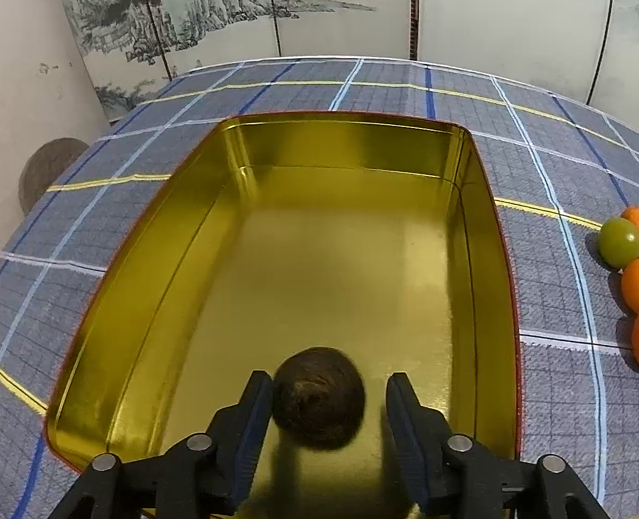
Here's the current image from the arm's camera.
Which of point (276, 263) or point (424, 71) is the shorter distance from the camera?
point (276, 263)
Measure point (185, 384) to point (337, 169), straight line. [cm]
18.1 cm
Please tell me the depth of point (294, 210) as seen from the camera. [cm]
21.8 cm
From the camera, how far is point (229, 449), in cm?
6.8 cm
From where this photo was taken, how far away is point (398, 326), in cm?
15.8 cm
